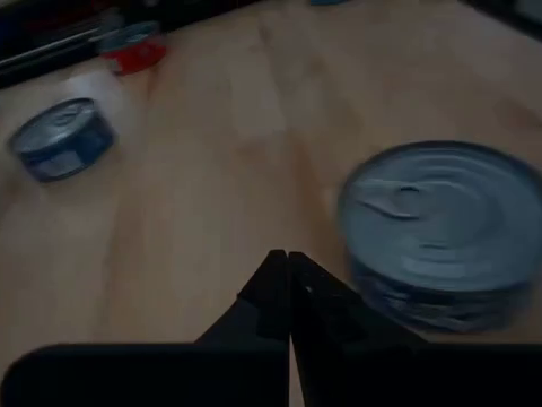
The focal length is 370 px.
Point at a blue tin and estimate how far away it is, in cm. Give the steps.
Location: (59, 143)
Edge pixels: (24, 164), (102, 117)
Size in the image = sqrt((102 - 24)^2 + (164 - 117)^2) = 91 px
Physical size ≈ 7.6 cm
Distance from the camera = focal length * physical size / size in the image = 370 * 7.6 / 91 = 30.9 cm
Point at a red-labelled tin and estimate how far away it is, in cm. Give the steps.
Location: (134, 46)
Edge pixels: (106, 59), (162, 37)
Size in the image = sqrt((162 - 106)^2 + (59 - 37)^2) = 60 px
Physical size ≈ 7.6 cm
Distance from the camera = focal length * physical size / size in the image = 370 * 7.6 / 60 = 46.9 cm
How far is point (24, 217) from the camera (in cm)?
29.3
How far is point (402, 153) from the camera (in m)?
0.18
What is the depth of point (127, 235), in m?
0.24
